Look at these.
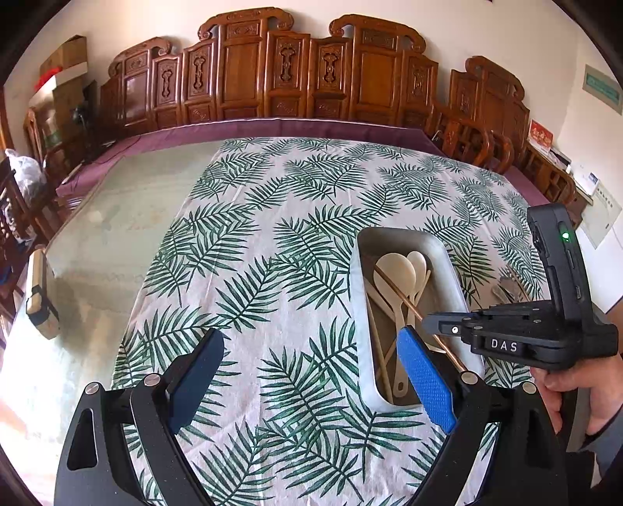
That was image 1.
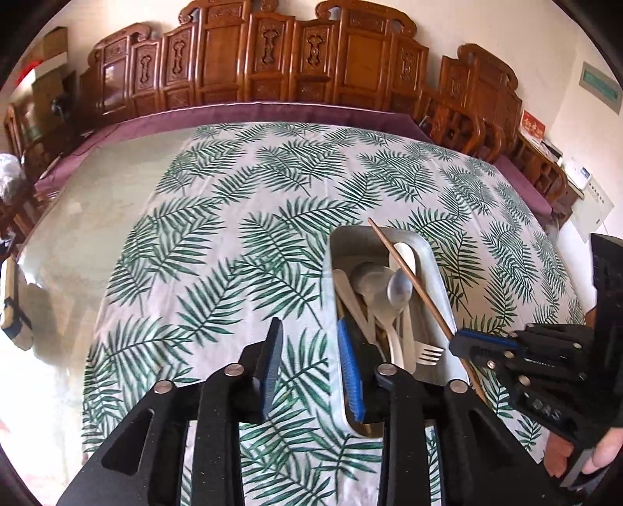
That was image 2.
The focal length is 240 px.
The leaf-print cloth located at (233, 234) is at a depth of 0.30 metres.
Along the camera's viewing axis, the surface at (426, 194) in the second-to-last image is 0.45 metres out.
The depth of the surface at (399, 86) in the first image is 0.94 metres.
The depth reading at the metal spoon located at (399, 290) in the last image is 0.25 metres.
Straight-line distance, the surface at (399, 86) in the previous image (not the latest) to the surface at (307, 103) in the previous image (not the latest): 0.50 metres.
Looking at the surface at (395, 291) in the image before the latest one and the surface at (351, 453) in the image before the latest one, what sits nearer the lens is the surface at (351, 453) in the image before the latest one.
